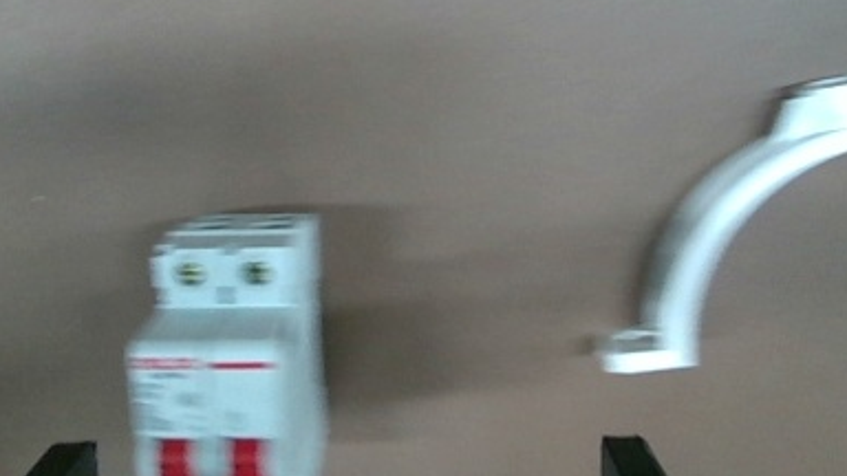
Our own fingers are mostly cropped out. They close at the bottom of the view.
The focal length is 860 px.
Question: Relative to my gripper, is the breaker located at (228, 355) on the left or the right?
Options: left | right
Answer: left

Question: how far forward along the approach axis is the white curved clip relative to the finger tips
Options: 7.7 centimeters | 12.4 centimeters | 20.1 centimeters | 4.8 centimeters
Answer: 7.7 centimeters

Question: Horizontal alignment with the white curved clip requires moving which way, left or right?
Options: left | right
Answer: right

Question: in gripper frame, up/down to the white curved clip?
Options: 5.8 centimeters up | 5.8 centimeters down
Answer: 5.8 centimeters up

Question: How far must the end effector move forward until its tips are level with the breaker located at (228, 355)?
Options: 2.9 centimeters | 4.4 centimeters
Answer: 4.4 centimeters

